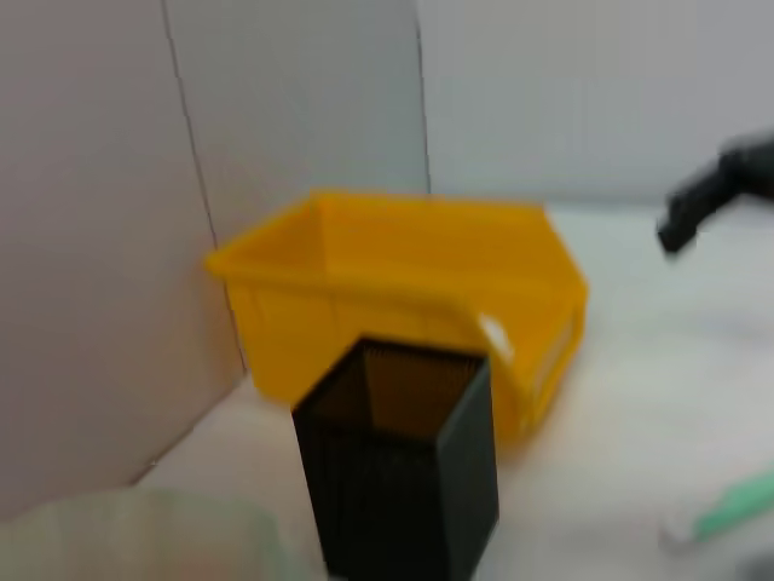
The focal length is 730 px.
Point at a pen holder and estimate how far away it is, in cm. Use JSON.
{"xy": [400, 471], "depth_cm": 31.9}
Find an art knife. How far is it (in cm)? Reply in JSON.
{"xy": [726, 508], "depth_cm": 38.1}
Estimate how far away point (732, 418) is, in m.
0.463
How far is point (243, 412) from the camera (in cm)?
52.9
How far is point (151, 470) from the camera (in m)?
0.481
